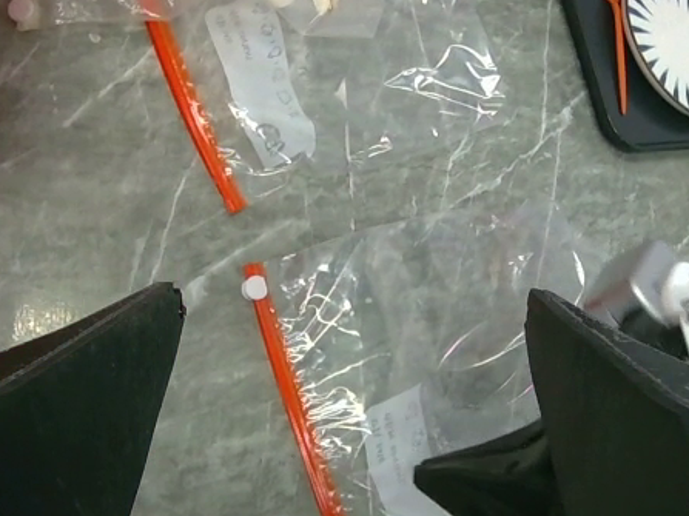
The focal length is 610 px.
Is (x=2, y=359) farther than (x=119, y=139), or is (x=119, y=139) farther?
(x=119, y=139)

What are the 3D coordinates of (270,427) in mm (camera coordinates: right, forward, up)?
(-47, 393, -108)

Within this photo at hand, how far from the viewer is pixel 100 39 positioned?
40.3 centimetres

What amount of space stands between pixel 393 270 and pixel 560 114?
0.245 metres

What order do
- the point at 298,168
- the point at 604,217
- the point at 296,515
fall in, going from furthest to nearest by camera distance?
the point at 604,217, the point at 298,168, the point at 296,515

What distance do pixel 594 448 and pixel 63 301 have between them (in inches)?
13.10

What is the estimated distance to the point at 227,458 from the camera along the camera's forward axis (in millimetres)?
379

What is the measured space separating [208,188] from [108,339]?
30.6 cm

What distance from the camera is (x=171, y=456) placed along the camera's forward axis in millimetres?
367

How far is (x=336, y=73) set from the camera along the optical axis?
0.469 m

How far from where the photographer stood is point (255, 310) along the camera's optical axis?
1.328 feet

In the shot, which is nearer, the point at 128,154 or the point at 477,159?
the point at 128,154

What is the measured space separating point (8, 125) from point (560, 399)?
36.7cm

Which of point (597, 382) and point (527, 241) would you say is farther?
point (527, 241)

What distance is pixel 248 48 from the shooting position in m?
0.438

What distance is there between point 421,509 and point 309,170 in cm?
25.1

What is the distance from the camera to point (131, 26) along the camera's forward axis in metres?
0.413

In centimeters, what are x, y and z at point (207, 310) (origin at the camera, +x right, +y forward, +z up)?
(-8.7, 39.3, -3.3)

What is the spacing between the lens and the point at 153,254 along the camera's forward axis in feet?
1.269

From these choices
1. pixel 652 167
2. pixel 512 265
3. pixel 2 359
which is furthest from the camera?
pixel 652 167

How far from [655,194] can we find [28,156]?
1.799ft

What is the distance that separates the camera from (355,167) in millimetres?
457

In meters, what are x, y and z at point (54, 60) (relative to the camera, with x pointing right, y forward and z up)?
(-0.185, 0.387, 0.126)
